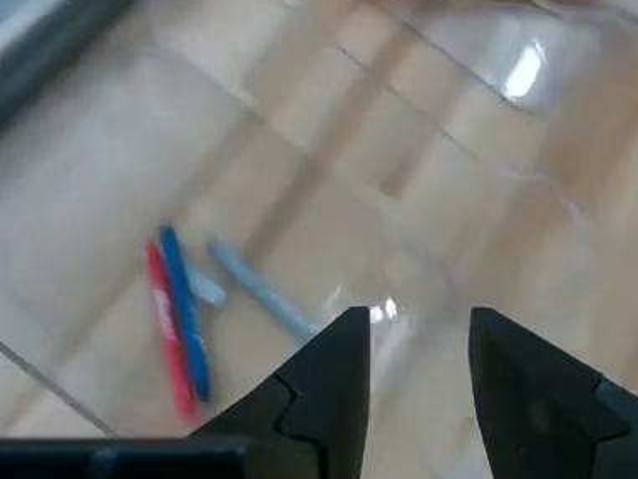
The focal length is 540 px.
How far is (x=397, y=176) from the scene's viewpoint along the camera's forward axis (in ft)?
1.02

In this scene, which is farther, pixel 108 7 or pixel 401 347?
pixel 108 7

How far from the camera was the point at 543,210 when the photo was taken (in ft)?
1.05

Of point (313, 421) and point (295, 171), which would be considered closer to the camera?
point (313, 421)

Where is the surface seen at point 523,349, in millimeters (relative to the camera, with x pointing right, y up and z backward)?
(32, -17, -82)

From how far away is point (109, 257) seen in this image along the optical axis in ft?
0.90

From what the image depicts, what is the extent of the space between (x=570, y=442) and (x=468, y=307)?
0.24 m

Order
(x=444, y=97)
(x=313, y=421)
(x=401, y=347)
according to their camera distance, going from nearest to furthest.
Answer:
(x=313, y=421) → (x=401, y=347) → (x=444, y=97)

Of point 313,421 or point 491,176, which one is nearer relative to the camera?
point 313,421

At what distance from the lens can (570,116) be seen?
34.4cm

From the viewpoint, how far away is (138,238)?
10.93 inches

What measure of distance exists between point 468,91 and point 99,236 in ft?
0.75

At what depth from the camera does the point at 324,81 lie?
320 millimetres

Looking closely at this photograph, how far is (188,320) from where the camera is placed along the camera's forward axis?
10.46 inches

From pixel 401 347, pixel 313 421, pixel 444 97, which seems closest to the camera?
pixel 313 421

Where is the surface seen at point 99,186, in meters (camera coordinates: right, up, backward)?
(-0.108, 0.026, -0.282)

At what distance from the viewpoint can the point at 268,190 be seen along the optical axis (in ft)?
0.97

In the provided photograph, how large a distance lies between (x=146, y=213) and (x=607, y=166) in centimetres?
28.3

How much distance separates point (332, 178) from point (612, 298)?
0.18 m

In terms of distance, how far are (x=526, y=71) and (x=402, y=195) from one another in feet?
0.43

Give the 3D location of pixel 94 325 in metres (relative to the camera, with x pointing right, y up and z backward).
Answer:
(-0.103, -0.040, -0.264)

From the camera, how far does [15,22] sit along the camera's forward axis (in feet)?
0.94
